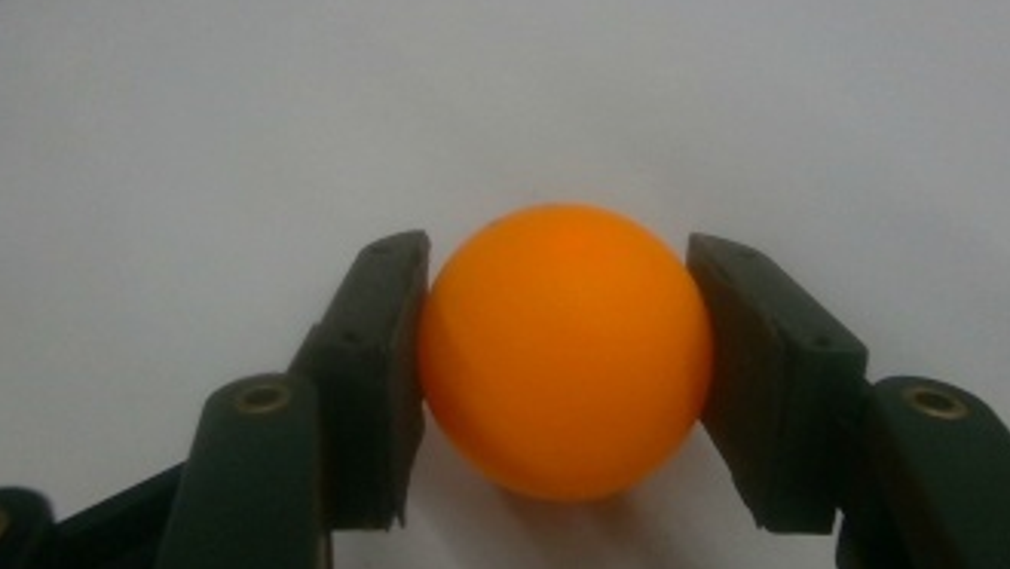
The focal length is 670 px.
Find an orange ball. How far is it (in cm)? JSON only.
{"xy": [564, 325], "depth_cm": 7.0}
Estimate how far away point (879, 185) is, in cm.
14.6
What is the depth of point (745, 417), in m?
0.075
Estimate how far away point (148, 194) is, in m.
0.141
